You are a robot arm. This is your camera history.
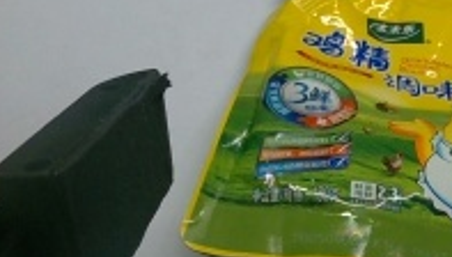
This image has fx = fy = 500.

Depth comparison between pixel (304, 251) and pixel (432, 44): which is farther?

Pixel (432, 44).

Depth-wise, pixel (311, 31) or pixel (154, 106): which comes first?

Pixel (154, 106).

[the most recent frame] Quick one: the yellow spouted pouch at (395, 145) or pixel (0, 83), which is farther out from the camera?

Pixel (0, 83).

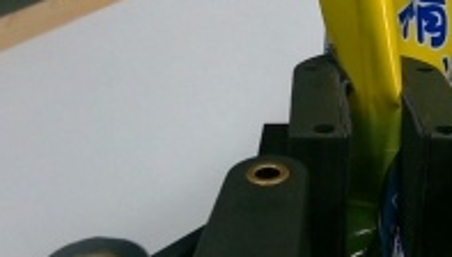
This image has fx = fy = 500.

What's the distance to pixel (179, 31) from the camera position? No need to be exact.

436 millimetres.

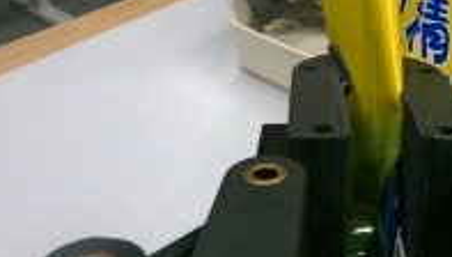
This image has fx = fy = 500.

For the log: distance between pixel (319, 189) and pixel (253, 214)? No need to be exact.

20 millimetres.

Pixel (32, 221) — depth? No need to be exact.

337 millimetres.

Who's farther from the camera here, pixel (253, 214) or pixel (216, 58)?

Pixel (216, 58).

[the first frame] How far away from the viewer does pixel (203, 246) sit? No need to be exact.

170 millimetres.

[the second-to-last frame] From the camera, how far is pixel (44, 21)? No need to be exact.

481 millimetres.

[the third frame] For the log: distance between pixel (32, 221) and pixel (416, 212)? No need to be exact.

298 millimetres.

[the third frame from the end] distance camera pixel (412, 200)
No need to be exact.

171 millimetres.

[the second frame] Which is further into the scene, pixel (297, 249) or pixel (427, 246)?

Pixel (427, 246).

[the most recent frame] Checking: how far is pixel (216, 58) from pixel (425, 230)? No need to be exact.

415 millimetres.

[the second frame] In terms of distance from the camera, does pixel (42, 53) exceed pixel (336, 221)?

Yes.

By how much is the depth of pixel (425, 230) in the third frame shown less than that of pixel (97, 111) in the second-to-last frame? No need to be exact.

294 millimetres.

